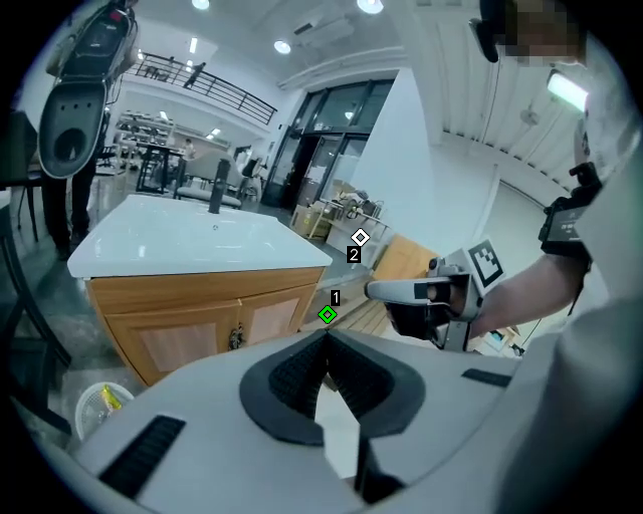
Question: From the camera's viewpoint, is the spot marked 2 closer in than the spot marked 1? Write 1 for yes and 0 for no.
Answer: 0

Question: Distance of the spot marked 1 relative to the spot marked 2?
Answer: 152.4 cm

